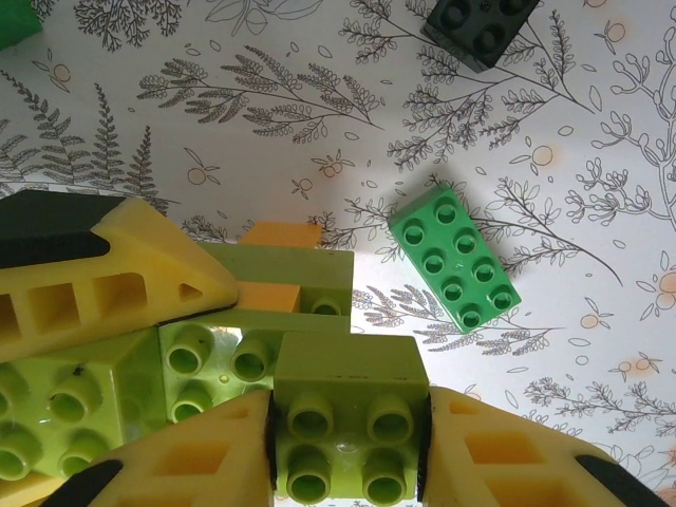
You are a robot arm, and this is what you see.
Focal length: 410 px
Question: distance camera the spot at 601,107
1) 9.7 cm 2) 17.8 cm
Answer: 2

Question: Distance of the spot at 615,320 from the lens?
1) 10.1 cm 2) 4.9 cm 3) 20.8 cm 4) 2.4 cm
Answer: 3

Question: does the spot at 303,184 sit further than 40 cm away from the lens
1) Yes 2) No
Answer: 2

Question: I'm trying to figure out if the spot at 567,323 or the spot at 212,48 is closer to the camera. Which?
1) the spot at 567,323 2) the spot at 212,48
Answer: 2

